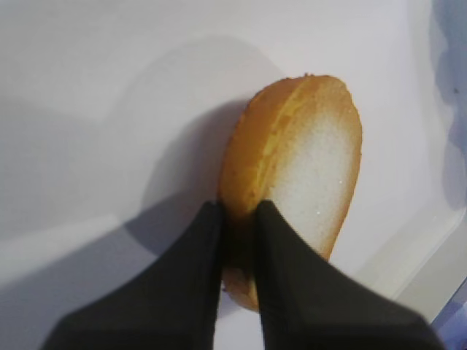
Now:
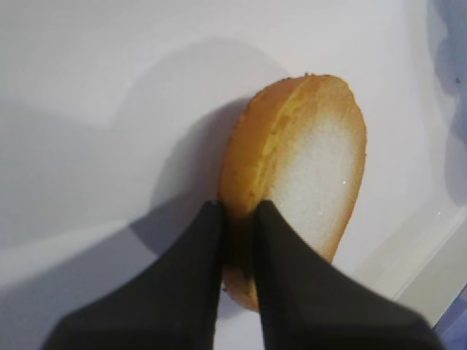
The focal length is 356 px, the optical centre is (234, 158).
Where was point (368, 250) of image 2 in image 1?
[370, 251]
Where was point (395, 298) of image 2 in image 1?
[395, 298]
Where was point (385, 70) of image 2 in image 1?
[389, 80]
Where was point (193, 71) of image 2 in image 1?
[215, 79]
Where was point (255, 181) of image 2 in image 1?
moved
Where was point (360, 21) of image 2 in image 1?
[367, 34]
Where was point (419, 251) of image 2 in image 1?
[417, 253]
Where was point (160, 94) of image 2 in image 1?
[186, 101]
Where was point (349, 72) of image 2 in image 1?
[356, 82]
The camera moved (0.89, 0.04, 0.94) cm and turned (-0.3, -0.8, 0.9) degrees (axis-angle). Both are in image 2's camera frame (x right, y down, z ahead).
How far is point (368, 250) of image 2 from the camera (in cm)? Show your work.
Same point in image 1: (370, 251)
Lens distortion: small
With the camera's turn undone = (370, 251) rotated by (0.3, 0.8, -0.9) degrees = (377, 247)
Shift in x = 377 - 368 = 9 px, too small to triangulate
Estimated depth ≈ 21.0 cm
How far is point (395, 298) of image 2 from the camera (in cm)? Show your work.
Same point in image 1: (395, 298)
Lens distortion: small
With the camera's turn undone = (395, 298) rotated by (0.3, 0.8, -0.9) degrees = (403, 294)
Shift in x = 403 - 395 = 8 px, too small to triangulate
Estimated depth ≈ 23.8 cm
